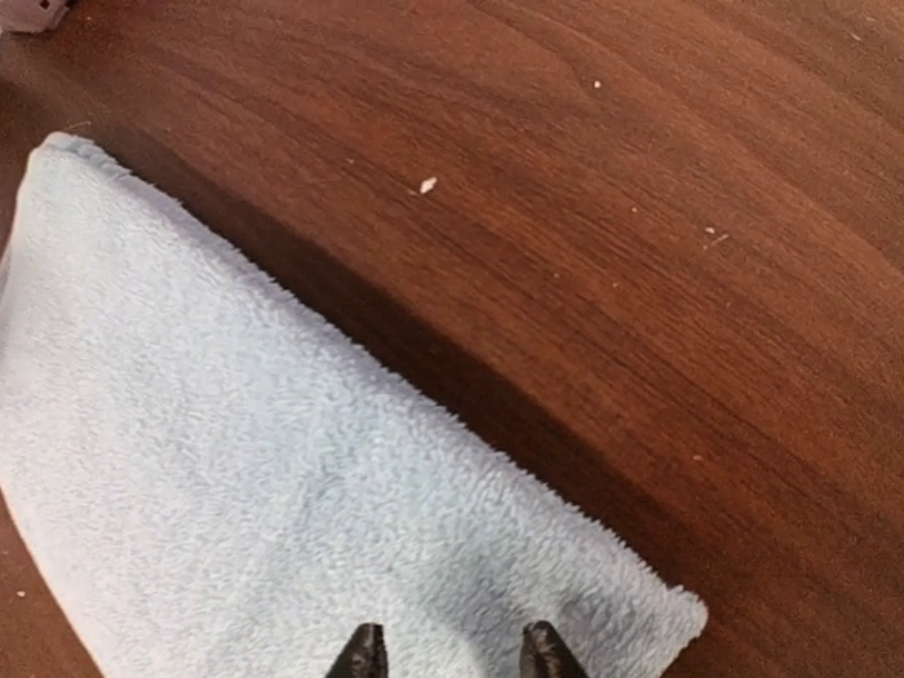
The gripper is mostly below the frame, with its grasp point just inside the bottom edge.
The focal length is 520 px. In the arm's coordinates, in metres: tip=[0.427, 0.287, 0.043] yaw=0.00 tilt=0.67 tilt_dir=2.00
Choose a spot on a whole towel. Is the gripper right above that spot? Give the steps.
Whole towel: pixel (231, 492)
Going straight down, the gripper lands at: (469, 631)
Offset right in the image ≈ -0.063 m
Offset up in the image ≈ 0.029 m
Image right, in the arm's axes = (cos(yaw), sin(yaw)) = (cos(0.00), sin(0.00)) = (1.000, 0.000)
Image up, in the arm's axes = (-sin(yaw), cos(yaw)) = (0.000, 1.000)
Move = offset right × image right + offset up × image up = -0.063 × (1.000, 0.000) + 0.029 × (0.000, 1.000) = (-0.063, 0.029) m
New position = tip + move = (0.427, 0.287) + (-0.063, 0.029) = (0.364, 0.316) m
Distance to move = √((-0.063)² + 0.029²) = 0.069 m
Lined up (within 0.02 m)? 0.069 ≥ 0.02, so no
